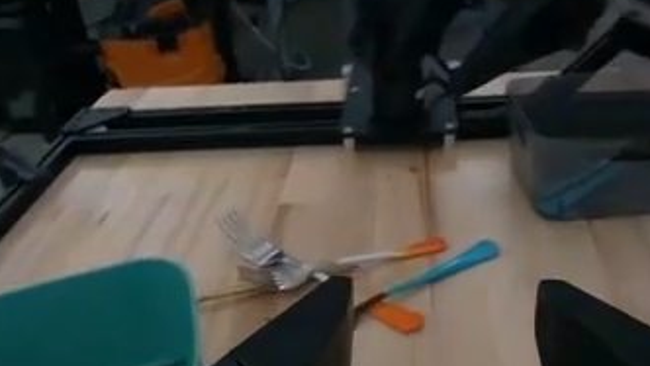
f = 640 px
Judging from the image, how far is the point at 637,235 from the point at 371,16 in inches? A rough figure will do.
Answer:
Straight line: 12 in.
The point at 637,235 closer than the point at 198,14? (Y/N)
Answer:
Y
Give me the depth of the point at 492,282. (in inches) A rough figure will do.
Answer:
Somewhere near 19 in.
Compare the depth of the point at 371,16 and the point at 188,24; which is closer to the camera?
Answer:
The point at 371,16 is closer.
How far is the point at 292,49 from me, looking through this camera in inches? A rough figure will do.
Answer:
Depth: 127 in.
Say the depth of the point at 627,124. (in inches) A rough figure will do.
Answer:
About 25 in.
